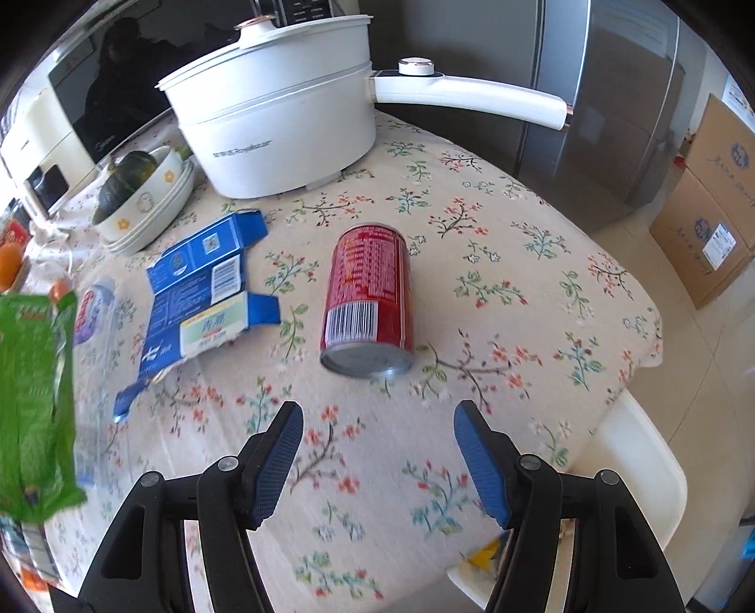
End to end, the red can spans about 9.4 centimetres.
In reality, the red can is 4.5 centimetres wide.
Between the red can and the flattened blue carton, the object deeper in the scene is the flattened blue carton.
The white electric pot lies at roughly 18.6 centimetres from the camera.
